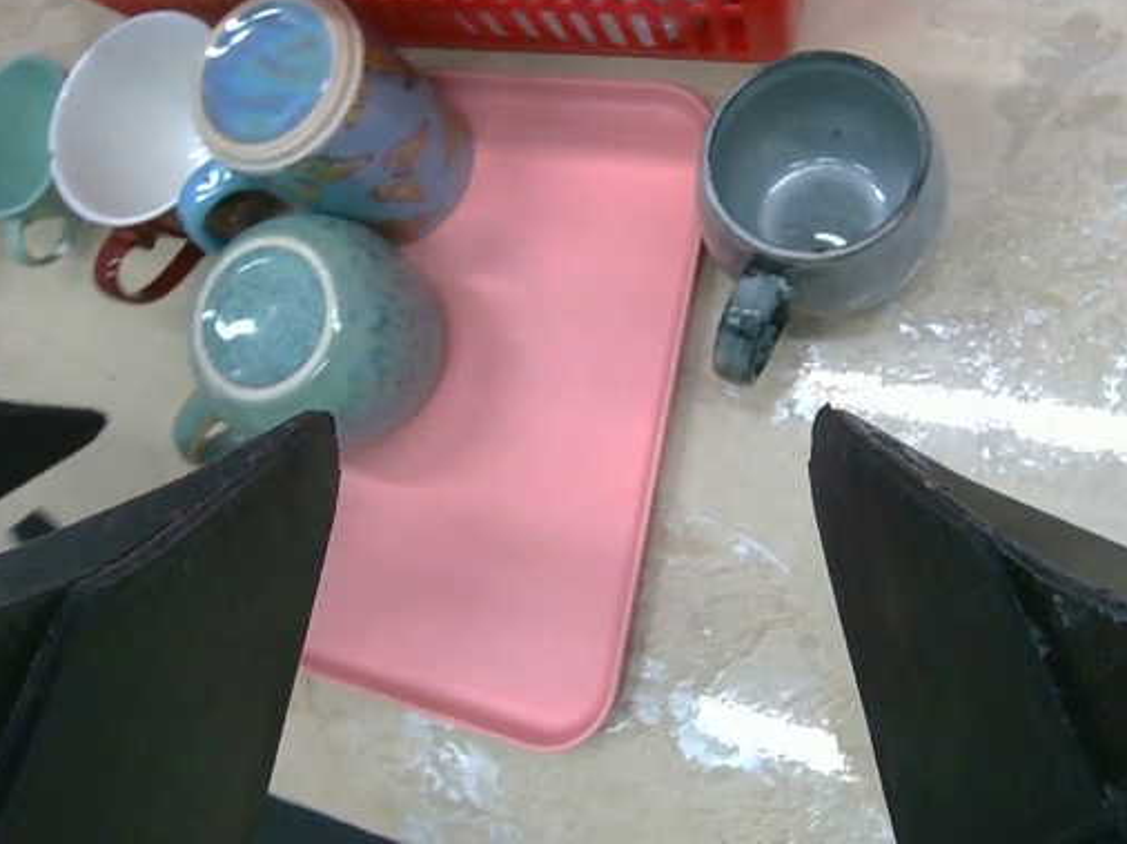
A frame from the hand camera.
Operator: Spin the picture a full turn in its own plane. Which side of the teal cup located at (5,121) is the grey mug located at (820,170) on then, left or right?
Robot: right
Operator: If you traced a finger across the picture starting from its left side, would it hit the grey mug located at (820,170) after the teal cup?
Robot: yes
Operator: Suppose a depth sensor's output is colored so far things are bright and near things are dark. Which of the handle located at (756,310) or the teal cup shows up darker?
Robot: the handle
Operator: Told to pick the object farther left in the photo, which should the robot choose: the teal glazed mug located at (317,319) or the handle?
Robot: the teal glazed mug
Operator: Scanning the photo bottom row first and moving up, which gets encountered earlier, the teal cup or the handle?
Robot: the handle
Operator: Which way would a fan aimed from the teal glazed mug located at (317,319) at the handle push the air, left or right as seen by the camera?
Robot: right
